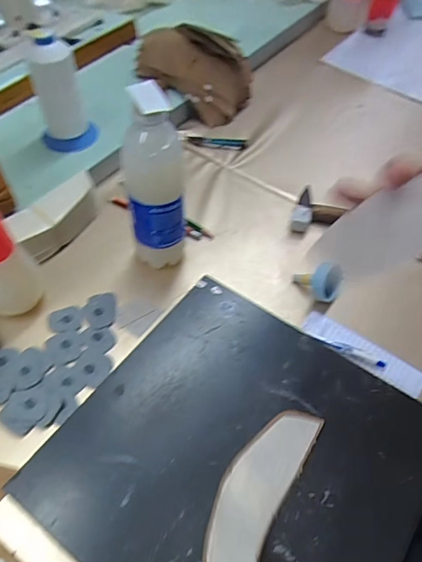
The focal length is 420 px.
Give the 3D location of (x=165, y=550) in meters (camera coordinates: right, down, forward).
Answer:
(-0.037, 0.220, 0.320)

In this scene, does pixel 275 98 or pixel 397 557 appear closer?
pixel 397 557

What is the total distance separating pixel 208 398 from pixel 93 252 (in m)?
0.24

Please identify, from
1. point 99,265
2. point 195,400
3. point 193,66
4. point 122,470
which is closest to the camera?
point 122,470

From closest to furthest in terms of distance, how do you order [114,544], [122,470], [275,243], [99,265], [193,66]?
[114,544], [122,470], [99,265], [275,243], [193,66]

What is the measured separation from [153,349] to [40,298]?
5.98 inches

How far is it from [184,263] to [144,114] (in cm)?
19.9

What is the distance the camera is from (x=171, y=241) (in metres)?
0.49

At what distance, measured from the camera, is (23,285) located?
1.519 ft

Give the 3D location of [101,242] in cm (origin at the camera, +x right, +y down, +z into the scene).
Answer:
(-13.9, -4.7, 53.7)

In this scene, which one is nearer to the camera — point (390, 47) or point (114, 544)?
point (114, 544)

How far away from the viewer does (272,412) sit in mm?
395

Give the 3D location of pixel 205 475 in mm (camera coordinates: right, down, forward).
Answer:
(-5, 173, 356)

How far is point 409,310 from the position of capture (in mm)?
498

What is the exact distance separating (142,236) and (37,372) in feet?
0.62

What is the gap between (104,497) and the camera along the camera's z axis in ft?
1.12

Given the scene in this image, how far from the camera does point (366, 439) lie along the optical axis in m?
0.39

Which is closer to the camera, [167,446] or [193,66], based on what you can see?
[167,446]

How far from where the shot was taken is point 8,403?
405 mm

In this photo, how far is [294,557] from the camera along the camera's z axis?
0.32m

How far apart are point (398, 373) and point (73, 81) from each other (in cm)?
55.2

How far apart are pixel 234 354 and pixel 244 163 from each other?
1.128 feet

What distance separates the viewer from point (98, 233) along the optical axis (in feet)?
1.78
